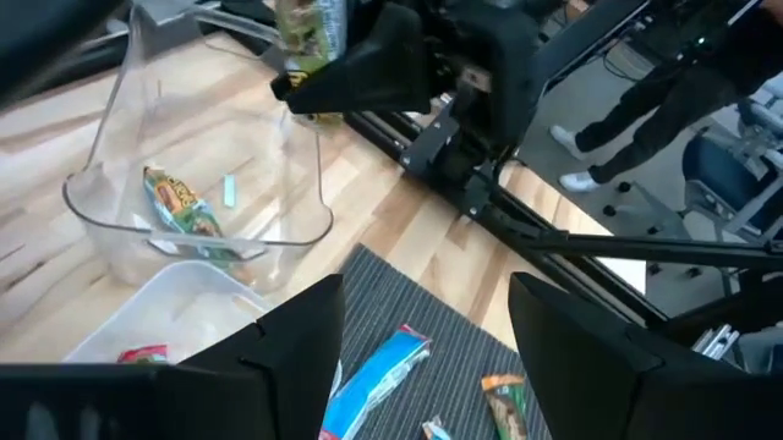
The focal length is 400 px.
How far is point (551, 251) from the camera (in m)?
0.52
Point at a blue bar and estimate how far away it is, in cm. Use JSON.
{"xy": [381, 372], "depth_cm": 35.3}
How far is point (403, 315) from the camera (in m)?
0.41
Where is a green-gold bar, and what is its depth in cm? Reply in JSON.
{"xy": [185, 213], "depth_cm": 35.4}
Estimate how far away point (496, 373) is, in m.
0.42
